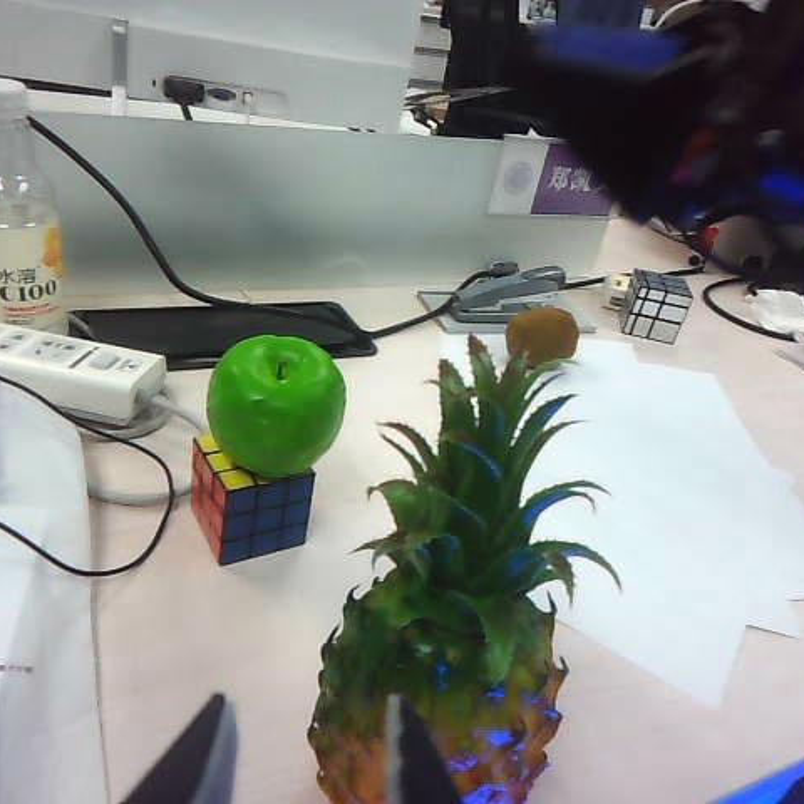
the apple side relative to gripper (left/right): left
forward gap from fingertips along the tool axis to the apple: 11.5 inches
